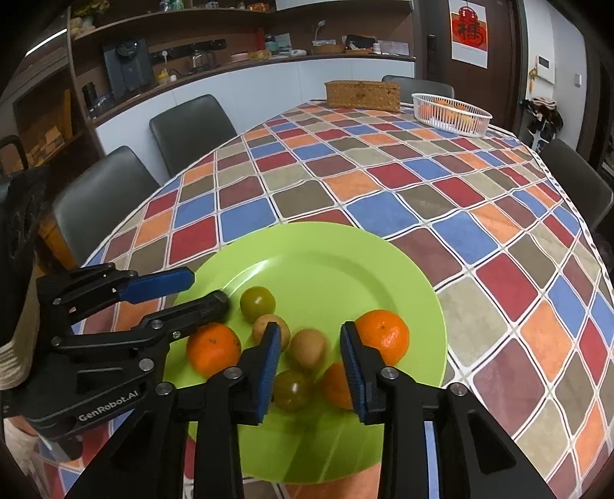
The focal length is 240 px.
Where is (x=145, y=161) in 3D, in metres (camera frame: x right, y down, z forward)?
(-0.663, -0.414, 0.714)

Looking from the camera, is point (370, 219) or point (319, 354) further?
point (370, 219)

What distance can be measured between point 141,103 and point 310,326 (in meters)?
1.04

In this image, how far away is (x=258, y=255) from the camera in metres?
0.22

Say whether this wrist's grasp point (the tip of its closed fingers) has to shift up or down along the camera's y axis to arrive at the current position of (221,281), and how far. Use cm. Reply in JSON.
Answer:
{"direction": "up", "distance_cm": 2.1}

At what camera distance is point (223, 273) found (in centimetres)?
20.8

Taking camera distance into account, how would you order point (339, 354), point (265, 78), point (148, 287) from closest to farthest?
1. point (148, 287)
2. point (339, 354)
3. point (265, 78)

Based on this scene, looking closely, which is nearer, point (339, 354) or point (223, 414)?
point (223, 414)

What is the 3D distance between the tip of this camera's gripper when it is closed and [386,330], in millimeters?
44

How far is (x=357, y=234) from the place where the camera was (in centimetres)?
21.7

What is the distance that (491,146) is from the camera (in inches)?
17.15

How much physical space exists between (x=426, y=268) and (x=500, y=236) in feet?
0.44

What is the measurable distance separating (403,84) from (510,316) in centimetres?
110.7

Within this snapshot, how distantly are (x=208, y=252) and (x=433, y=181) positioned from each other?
1.075 feet

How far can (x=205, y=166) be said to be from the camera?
442mm

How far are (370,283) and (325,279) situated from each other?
0.127ft

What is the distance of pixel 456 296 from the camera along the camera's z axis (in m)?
0.18

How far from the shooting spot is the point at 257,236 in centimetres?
23.0

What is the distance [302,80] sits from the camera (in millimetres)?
1453

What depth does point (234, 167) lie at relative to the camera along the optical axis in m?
0.41

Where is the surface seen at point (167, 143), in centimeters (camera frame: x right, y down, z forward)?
(-56.7, -47.9, 71.9)

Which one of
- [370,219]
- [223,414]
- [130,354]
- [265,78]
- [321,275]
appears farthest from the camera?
[265,78]

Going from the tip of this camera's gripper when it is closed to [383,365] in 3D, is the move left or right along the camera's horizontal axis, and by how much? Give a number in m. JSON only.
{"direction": "right", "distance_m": 0.027}

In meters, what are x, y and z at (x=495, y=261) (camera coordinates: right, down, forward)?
(0.201, -0.004, 0.201)

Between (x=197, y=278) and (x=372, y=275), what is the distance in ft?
0.51

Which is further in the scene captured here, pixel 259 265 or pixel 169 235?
pixel 169 235

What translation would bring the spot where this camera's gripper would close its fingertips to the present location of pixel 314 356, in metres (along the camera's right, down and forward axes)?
(0.001, 0.021, 0.011)
